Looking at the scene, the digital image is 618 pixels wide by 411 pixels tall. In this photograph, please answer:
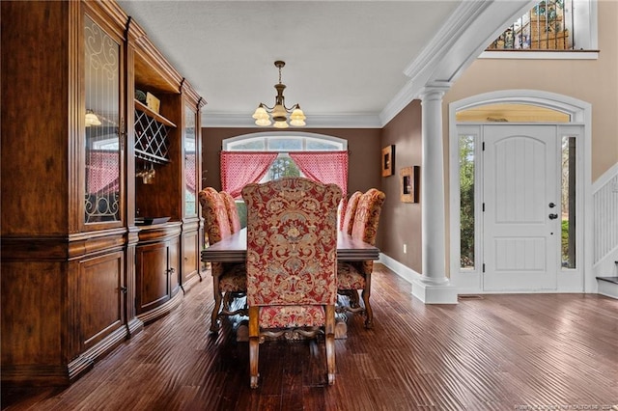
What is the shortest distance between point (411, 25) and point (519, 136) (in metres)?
2.09

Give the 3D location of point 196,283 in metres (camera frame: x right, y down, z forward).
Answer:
(-1.46, 1.01, 4.55)

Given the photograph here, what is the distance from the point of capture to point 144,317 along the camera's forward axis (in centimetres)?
304

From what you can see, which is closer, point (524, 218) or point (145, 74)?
point (145, 74)

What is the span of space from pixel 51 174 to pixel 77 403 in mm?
1270

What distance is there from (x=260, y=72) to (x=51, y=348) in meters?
3.26

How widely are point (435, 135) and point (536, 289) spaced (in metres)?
2.22

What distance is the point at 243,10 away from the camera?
108 inches

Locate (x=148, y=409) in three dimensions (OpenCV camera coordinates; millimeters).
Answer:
(-812, 1031, 1773)

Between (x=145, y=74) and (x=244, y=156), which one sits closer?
(x=145, y=74)

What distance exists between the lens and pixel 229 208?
390 centimetres

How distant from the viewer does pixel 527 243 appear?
13.5 ft

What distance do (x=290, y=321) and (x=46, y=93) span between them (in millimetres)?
1940

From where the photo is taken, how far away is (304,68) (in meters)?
3.96

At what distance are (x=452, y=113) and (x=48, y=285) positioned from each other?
13.4ft

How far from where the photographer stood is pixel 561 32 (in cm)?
439

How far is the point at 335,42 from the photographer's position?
331cm

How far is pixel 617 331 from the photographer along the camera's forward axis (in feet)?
9.41

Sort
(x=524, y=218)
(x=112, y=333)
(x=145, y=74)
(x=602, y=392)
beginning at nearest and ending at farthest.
(x=602, y=392) → (x=112, y=333) → (x=145, y=74) → (x=524, y=218)

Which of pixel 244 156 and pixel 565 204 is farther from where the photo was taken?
pixel 244 156

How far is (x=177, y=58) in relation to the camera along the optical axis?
3.68 meters

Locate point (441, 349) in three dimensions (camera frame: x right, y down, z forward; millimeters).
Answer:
(946, 1028, 2502)

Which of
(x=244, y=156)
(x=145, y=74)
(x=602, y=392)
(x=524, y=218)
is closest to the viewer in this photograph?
(x=602, y=392)
